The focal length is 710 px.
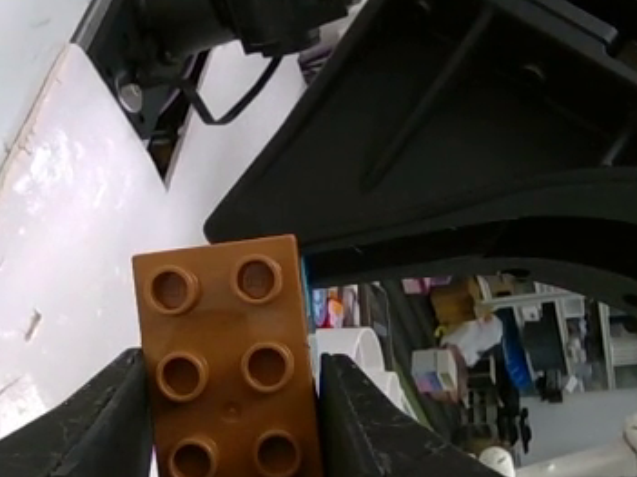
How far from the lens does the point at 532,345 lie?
15.786ft

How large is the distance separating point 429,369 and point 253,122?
391.9 cm

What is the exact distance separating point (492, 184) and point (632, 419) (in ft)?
2.946

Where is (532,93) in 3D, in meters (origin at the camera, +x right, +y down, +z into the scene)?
(0.048, -0.032, 0.165)

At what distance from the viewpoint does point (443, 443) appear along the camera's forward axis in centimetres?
9.3

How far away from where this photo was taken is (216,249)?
0.139 metres

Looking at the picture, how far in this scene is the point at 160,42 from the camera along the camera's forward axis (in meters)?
0.513

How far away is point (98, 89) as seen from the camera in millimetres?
451

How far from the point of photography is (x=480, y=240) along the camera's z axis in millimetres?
185

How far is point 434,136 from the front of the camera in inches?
6.39

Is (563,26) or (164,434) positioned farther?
(563,26)

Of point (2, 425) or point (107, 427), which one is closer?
point (107, 427)

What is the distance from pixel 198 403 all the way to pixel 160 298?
0.073 feet

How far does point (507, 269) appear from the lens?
195 mm

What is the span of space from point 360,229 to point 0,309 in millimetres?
248

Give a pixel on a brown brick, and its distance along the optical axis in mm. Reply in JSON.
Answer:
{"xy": [231, 407], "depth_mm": 137}

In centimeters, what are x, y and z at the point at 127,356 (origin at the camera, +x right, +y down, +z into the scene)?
(-3.7, 2.3, 13.4)

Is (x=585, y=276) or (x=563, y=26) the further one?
(x=585, y=276)
